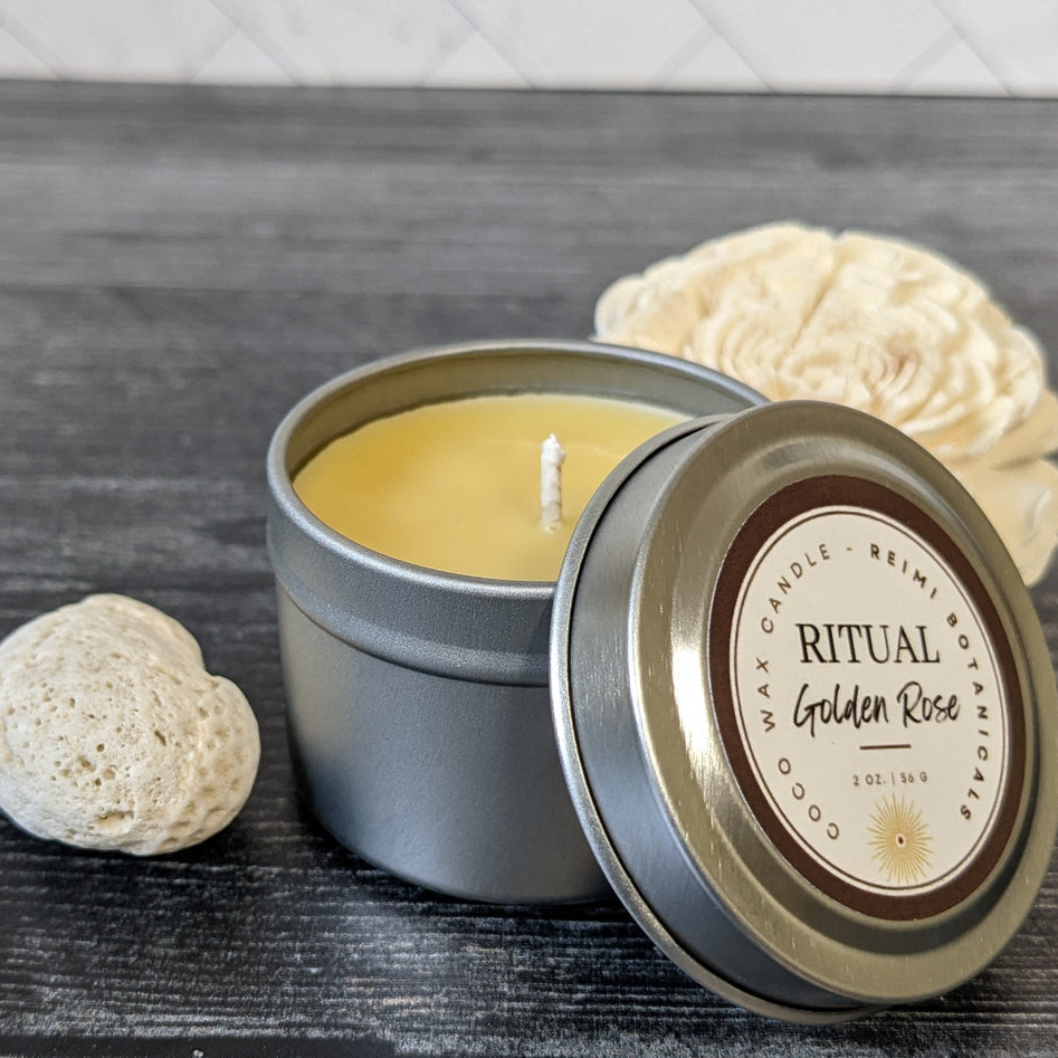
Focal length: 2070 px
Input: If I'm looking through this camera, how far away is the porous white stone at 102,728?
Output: About 23.2cm
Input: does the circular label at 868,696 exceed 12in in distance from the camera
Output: No
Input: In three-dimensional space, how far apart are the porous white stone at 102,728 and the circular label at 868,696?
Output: About 8.5cm
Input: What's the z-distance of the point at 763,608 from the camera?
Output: About 21.6cm
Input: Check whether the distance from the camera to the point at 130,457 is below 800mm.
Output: Yes
